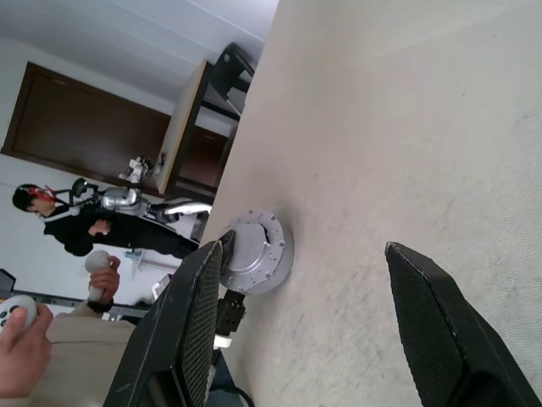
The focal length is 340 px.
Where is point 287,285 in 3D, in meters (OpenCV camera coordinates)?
(0.022, 0.085, 0.350)

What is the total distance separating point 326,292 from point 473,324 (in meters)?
0.23

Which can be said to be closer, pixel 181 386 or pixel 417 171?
pixel 181 386

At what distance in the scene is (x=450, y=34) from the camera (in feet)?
0.81

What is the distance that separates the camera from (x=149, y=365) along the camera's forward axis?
0.06 metres

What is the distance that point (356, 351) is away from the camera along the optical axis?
0.799 ft

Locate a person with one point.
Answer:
[52, 339]

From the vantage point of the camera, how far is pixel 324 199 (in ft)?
1.10

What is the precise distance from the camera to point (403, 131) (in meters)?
0.26

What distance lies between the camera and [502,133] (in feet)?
0.62

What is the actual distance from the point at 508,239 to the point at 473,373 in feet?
0.45

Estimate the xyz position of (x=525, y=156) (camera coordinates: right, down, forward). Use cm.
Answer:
(13.6, -2.5, 17.5)

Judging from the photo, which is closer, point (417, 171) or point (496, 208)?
point (496, 208)

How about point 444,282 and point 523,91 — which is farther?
point 523,91

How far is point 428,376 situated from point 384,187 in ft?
0.66

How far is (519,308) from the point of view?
0.16 metres

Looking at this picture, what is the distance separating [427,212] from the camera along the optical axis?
0.22 meters

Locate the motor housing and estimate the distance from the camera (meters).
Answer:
(255, 253), 0.352 meters

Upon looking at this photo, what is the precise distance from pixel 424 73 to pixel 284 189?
0.678 feet
